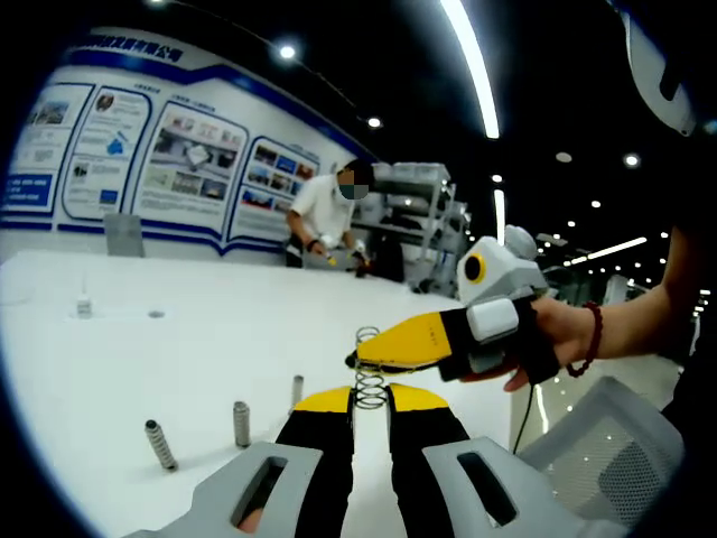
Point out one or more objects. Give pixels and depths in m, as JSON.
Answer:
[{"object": "person", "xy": [319, 218], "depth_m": 1.576}]

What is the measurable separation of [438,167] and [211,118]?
7.683 ft

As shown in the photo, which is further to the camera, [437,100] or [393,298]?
[437,100]

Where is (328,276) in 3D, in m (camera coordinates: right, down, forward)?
(-0.207, 0.010, 1.411)

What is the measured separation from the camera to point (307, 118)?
2.328 meters

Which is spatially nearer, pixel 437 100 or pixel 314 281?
pixel 314 281

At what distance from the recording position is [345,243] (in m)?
1.840

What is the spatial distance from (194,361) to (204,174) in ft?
6.804

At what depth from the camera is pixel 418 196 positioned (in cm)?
279.3

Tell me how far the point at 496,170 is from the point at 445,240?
1.647 metres

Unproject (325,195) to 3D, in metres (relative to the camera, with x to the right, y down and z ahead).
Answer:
(-0.259, -0.539, 1.546)

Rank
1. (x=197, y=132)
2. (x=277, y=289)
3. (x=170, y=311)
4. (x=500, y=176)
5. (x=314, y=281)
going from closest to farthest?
(x=170, y=311) < (x=277, y=289) < (x=314, y=281) < (x=197, y=132) < (x=500, y=176)

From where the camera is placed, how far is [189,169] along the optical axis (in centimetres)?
150.0

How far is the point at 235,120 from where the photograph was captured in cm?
166.6

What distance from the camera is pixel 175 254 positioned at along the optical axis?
162.8 cm

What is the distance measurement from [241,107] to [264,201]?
3.485ft

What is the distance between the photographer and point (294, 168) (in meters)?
2.439

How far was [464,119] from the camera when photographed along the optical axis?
2.438m
